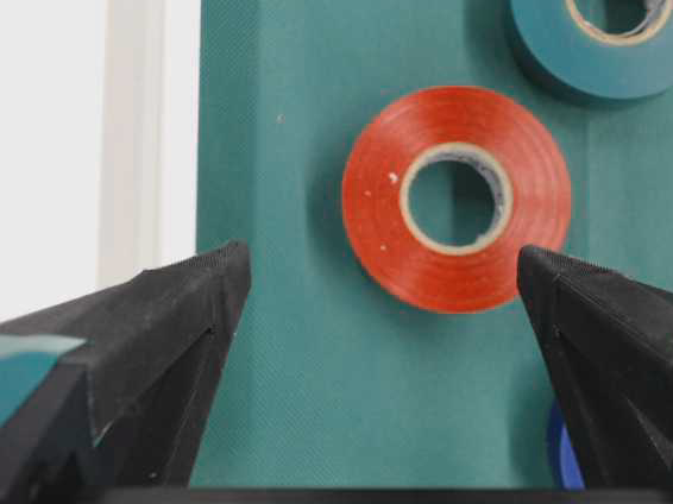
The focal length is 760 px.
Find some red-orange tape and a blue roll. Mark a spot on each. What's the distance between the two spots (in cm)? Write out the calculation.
Red-orange tape: pixel (471, 125), depth ≈ 24.7 cm
Blue roll: pixel (583, 62), depth ≈ 25.1 cm
Gap across the image ≈ 4.3 cm
Depth gap = 25.1 - 24.7 = 0.4 cm
Straight-line distance = sqrt(gap across the image^2 + depth gap^2) = sqrt(4.3^2 + 0.4^2) = 4.3 cm
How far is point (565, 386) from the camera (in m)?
0.139
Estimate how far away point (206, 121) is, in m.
0.261
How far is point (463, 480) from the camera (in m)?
0.254
